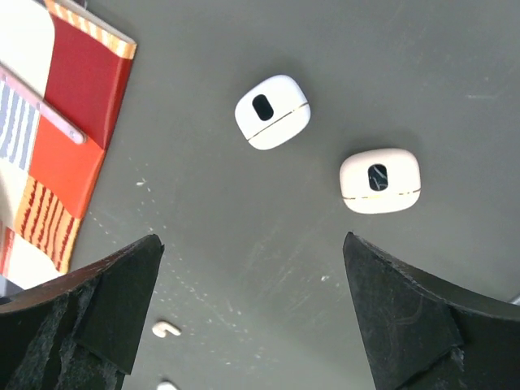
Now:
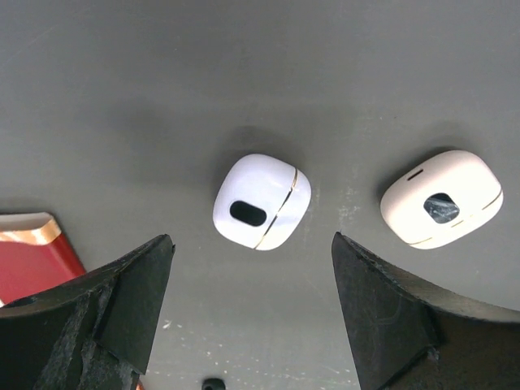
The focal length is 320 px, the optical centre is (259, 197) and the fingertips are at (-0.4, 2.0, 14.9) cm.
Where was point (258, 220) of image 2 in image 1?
[265, 116]
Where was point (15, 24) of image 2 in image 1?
out of view
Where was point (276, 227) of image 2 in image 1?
[272, 131]
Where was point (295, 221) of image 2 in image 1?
[286, 134]
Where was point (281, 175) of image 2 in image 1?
[297, 96]
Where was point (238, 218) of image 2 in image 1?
[254, 106]
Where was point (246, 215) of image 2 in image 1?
[260, 107]
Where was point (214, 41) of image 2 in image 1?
out of view
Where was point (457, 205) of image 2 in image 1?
[387, 181]
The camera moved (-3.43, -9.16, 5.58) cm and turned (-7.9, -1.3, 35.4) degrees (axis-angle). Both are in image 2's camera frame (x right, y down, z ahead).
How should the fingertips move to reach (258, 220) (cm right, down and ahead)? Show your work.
In image 1: (265, 116)
Lens distortion: small
Corrected for the turn = (265, 116) rotated by (7.9, 1.3, -35.4) degrees = (209, 80)
Parallax in y = 80 − 220 = -140 px
Pixels from centre = 80 − 197 = -117 px
Depth = (focal length × move down − pixels from centre × move ahead) ÷ parallax = (320 × (-9.16) − (-117) × 5.58) ÷ (-140) = (-2931.2 − (-652.86)) ÷ (-140) = -2278.34 ÷ (-140) = 16.3 cm
Right of the camera = (x − centre x) × depth ÷ focal length = (258 − 259) × 16.3 ÷ 320 = -0.1 cm
Down from the camera = (y − centre y) × depth ÷ focal length = (220 − 197) × 16.3 ÷ 320 = 1.2 cm
Offset = (right, down, depth) − fingertips = (-0.1, 1.2, 16.3) − (-0.4, 2.0, 14.9) = (0.3, -0.8, 1.4) cm
Between the fingers? no
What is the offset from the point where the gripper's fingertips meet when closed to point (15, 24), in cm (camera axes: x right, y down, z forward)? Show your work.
In image 1: out of view, so can't triangulate
Estimated depth ≈ 14.1 cm
Right of the camera ≈ -10.9 cm
Down from the camera ≈ -7.7 cm
Offset = (right, down, depth) − fingertips = (-10.9, -7.7, 14.1) − (-0.4, 2.0, 14.9) = (-10.5, -9.7, -0.8) cm
Between the fingers? no
